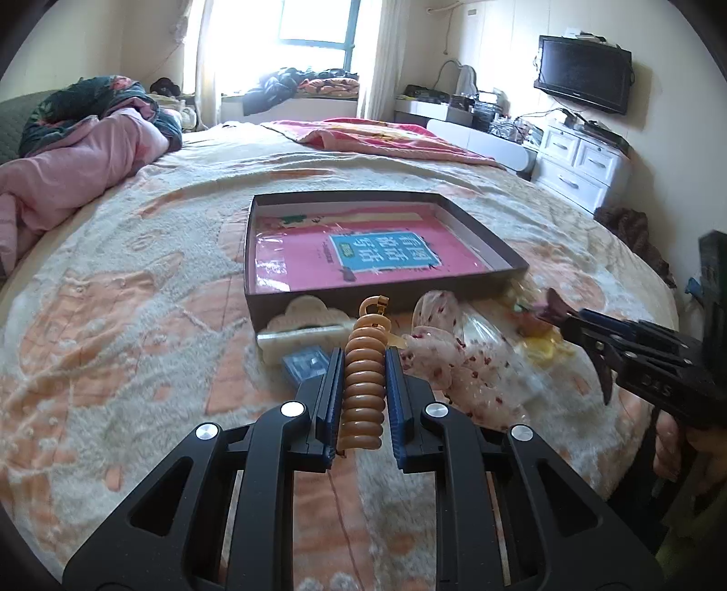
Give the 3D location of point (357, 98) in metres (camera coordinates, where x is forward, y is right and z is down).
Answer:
(2.448, -0.059, -1.998)

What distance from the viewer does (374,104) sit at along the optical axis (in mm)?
2411

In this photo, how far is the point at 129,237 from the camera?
32.7cm

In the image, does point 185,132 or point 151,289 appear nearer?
point 151,289

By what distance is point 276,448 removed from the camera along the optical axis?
0.059m

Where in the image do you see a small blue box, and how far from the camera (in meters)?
(305, 364), 0.171 meters

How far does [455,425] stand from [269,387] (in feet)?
0.458

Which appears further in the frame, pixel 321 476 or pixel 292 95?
pixel 292 95

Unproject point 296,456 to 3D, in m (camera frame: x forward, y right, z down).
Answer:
(0.063, -0.018, 0.044)

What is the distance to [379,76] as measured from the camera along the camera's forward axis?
7.305ft

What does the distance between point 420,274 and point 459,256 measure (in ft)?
0.272

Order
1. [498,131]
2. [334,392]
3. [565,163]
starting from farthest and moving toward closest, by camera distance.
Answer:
[498,131] → [565,163] → [334,392]

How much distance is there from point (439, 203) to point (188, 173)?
0.603 meters

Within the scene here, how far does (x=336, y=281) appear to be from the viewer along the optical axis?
11.11 inches

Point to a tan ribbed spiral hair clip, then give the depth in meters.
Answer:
[364, 396], 0.100 meters

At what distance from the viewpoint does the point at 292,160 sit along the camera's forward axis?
638mm

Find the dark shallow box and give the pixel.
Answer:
(249, 255)

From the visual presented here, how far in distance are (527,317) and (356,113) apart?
9.723 ft

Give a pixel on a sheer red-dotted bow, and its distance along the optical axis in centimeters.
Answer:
[455,359], 16.5 centimeters

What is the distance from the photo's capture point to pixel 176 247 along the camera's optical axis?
1.029 ft

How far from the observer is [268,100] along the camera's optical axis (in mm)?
2120
